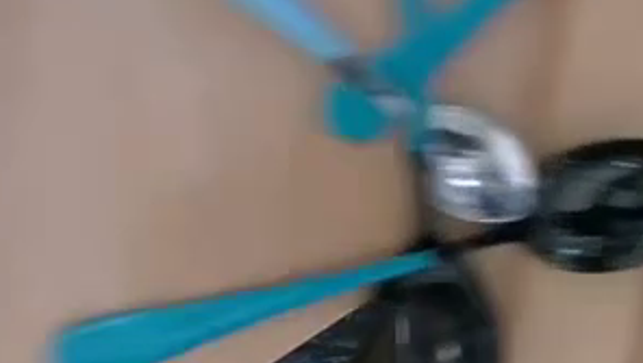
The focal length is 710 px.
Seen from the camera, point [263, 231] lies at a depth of 8.5 in.
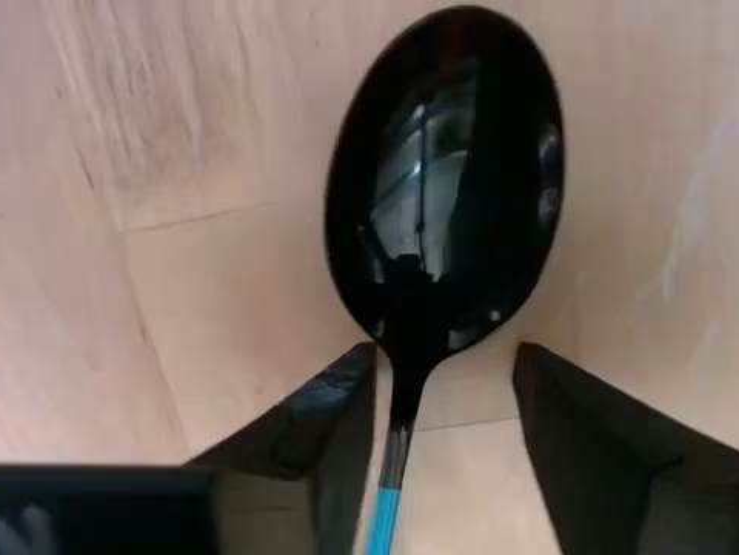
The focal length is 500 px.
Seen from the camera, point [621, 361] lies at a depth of 3.8 in.
